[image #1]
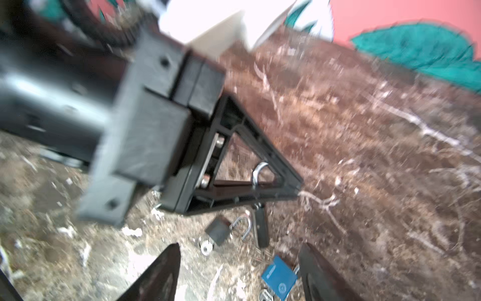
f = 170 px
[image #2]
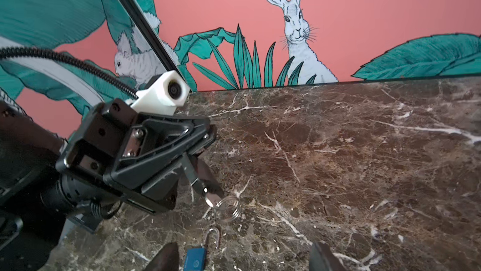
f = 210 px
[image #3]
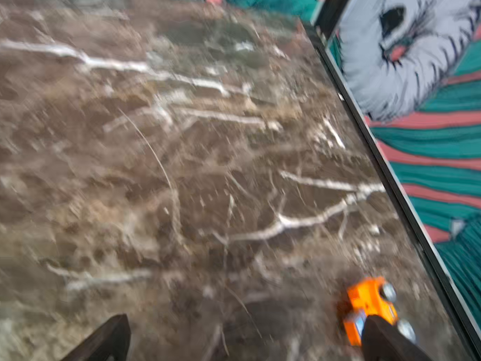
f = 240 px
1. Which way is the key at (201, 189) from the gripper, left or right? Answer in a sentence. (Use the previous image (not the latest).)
To center on the key at (201, 189), the arm must translate left.
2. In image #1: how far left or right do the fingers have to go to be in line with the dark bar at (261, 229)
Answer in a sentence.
The TCP must translate sideways to align with the dark bar at (261, 229), by 18mm to the right.
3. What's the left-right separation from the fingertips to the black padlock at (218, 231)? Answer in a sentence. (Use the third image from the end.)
Relative to the jaws, the side-to-side position of the black padlock at (218, 231) is 27mm to the left.
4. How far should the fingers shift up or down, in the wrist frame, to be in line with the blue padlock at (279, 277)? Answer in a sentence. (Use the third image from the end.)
Aligning the fingers with the blue padlock at (279, 277), as seen in the wrist camera, takes a vertical move of 145mm down.
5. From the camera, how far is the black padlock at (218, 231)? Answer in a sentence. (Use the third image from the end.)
The black padlock at (218, 231) is at a depth of 247mm.
